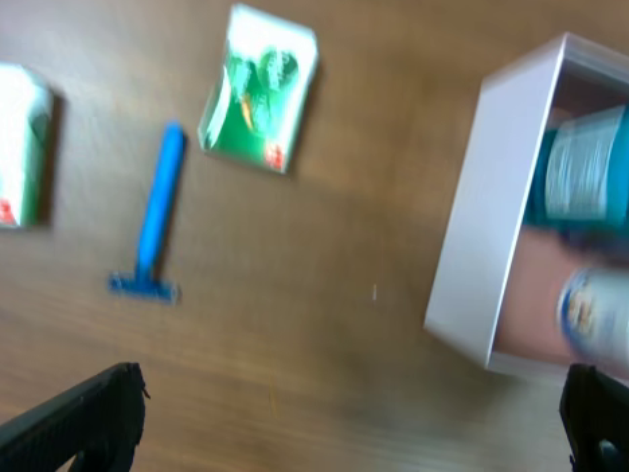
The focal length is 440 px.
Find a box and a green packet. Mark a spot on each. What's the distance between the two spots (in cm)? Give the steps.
Box: at (476, 308), depth ≈ 26.4 cm
Green packet: at (249, 124), depth ≈ 27.7 cm
Difference across the image ≈ 18.2 cm
Depth difference = 27.7 − 26.4 = 1.3 cm
Distance = √(difference across the image² + depth difference²) = √(18.2² + 1.3²) = 18.2 cm
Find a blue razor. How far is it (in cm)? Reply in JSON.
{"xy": [135, 284], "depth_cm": 28.3}
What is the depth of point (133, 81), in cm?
28.7
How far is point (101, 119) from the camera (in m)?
0.283
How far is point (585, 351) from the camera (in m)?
0.339
